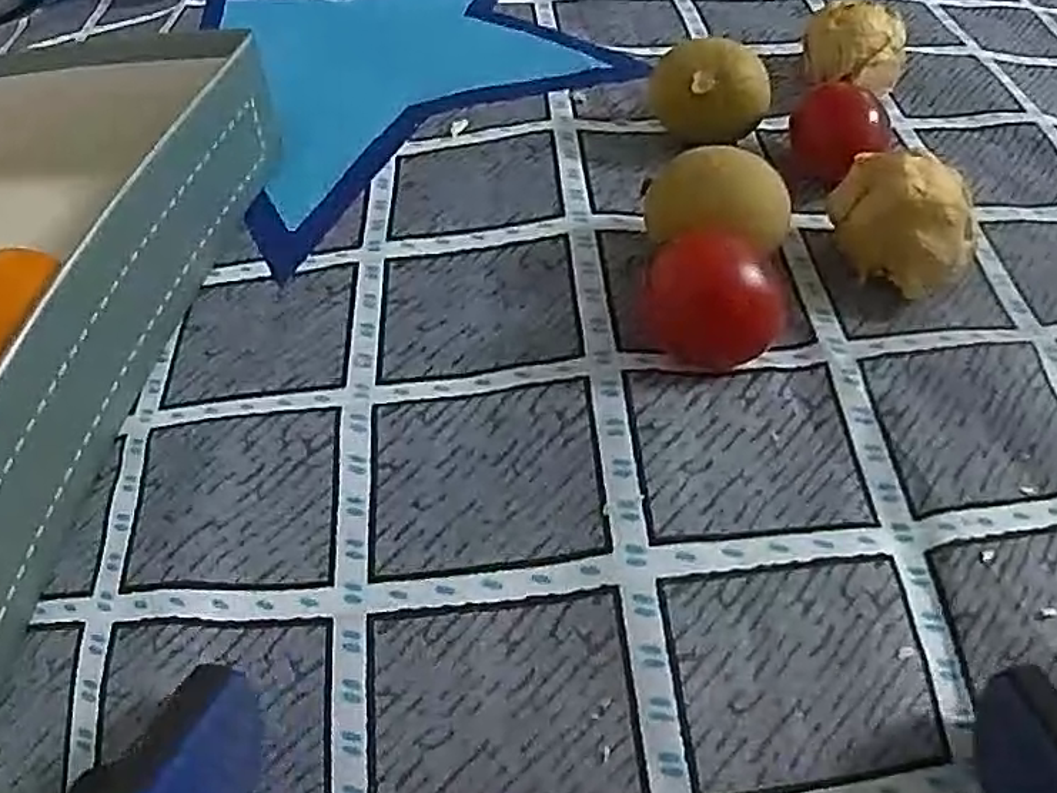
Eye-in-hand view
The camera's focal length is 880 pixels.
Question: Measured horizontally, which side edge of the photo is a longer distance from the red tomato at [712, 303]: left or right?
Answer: Left.

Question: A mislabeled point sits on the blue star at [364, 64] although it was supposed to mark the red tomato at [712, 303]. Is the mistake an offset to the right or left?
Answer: Left.

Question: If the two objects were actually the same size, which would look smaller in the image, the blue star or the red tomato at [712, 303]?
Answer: The blue star.

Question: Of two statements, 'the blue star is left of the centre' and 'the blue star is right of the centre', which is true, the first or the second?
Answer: The first.

